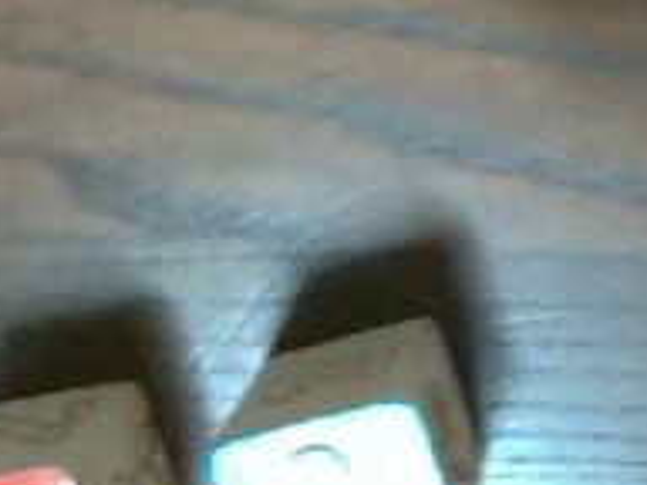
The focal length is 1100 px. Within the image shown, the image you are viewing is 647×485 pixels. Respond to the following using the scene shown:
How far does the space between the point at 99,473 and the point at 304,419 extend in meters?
0.035

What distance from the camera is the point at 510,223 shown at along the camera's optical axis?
6.51 inches

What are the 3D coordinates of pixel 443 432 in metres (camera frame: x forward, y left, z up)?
(0.155, -0.017, -0.027)

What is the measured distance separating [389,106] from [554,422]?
0.187 ft

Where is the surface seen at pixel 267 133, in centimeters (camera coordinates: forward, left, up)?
(16.9, 0.8, 1.7)

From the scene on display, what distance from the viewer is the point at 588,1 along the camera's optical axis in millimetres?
154

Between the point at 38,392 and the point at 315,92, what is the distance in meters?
0.069

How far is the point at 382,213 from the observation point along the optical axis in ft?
0.554

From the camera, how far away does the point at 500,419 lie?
174 mm

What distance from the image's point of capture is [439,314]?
0.172m

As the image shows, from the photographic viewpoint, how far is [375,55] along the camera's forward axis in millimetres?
162

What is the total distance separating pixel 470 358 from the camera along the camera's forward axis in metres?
0.173

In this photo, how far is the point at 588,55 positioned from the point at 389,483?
67mm

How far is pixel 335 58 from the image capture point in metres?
0.164

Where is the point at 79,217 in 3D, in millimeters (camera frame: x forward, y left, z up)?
(178, 37, 4)

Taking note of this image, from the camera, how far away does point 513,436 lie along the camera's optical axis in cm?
17.5
